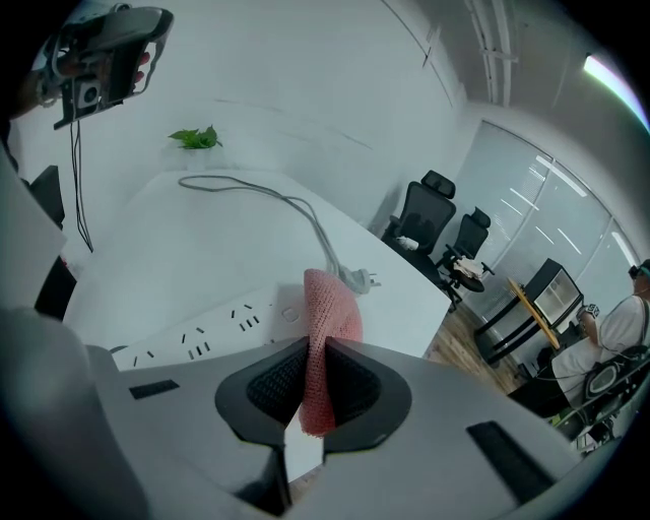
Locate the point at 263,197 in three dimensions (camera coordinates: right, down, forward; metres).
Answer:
(-0.162, -0.186, 0.391)

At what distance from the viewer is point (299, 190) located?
0.546 metres

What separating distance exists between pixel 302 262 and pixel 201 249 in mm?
151

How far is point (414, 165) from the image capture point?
1.318 m

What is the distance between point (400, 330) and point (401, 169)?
63.76 inches

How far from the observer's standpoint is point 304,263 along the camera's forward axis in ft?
0.768

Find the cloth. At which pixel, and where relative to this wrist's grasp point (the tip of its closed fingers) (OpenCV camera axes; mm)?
(330, 316), offset (13, -16, 1)

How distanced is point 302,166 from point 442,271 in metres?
2.085

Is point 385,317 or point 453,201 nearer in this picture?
point 385,317

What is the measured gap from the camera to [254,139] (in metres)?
0.569

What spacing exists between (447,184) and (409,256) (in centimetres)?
79.1

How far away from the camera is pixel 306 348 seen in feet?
0.301

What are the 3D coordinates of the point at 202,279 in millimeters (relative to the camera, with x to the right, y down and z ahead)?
(-141, 17, 156)

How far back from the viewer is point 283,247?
0.250m

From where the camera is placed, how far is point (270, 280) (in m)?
0.190

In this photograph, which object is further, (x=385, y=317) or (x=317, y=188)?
(x=317, y=188)

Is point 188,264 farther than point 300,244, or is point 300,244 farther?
point 300,244

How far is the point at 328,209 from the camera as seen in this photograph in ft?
1.510

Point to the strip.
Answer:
(208, 330)
